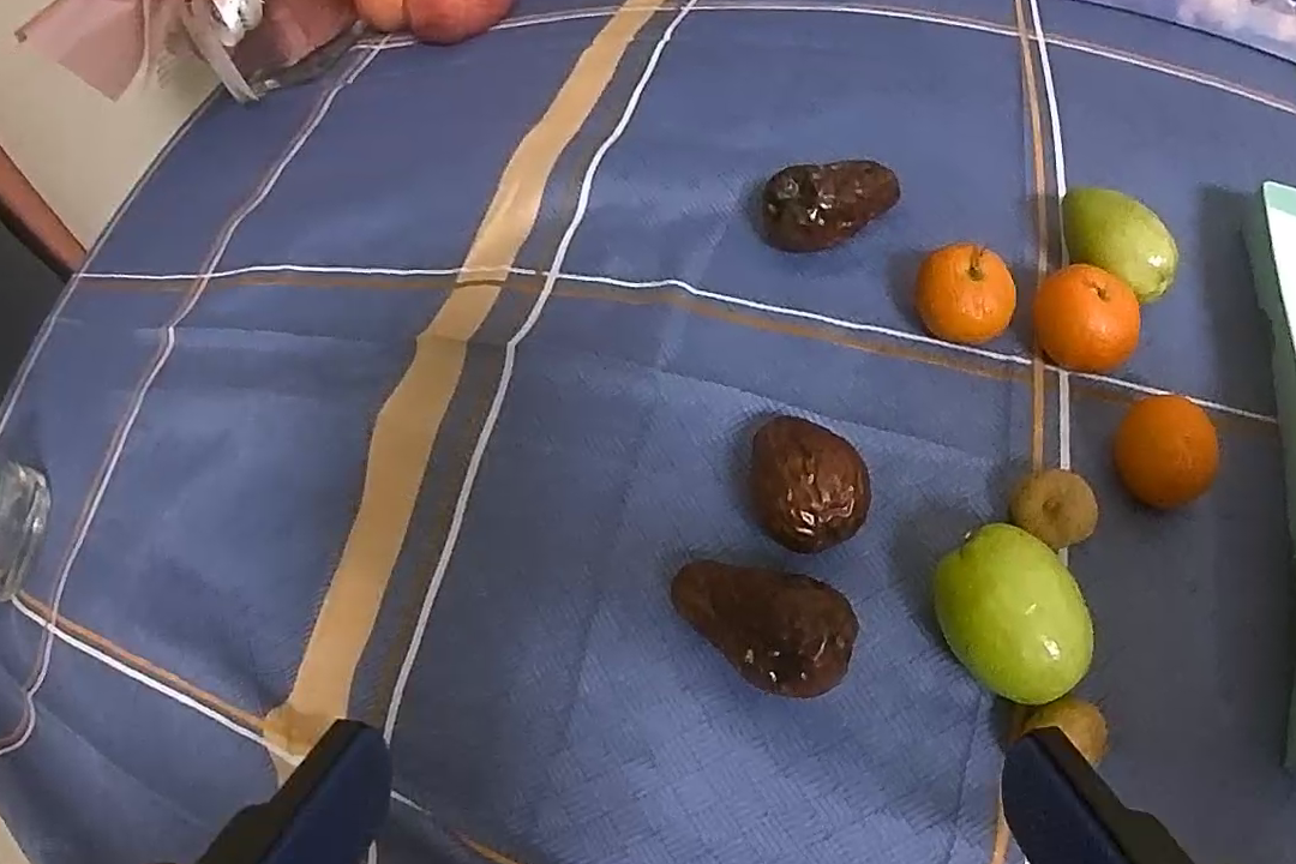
Suppose this picture is shown in a mirrored, selfie-style preview. Does the green fruit at (1014, 616) appear on the left or right side of the dark pear-shaped fruit at (787, 631)?
Answer:
left
To put a marker next to the dark pear-shaped fruit at (787, 631) on the side nearest the green fruit at (1014, 616), should it go on the left or right of the dark pear-shaped fruit at (787, 631) in the photo?
Answer:
right
